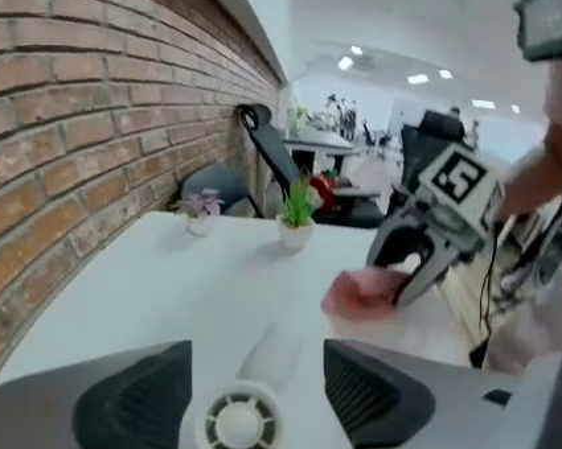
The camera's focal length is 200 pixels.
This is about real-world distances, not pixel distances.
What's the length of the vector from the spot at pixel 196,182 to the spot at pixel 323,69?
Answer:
Just about 4.337 meters.
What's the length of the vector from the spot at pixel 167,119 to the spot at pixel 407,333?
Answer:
Just about 0.684 meters.
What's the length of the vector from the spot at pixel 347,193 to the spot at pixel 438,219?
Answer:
Just about 0.709 meters.
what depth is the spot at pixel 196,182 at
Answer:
It's about 0.576 meters away.
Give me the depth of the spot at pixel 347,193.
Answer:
Roughly 0.892 meters.
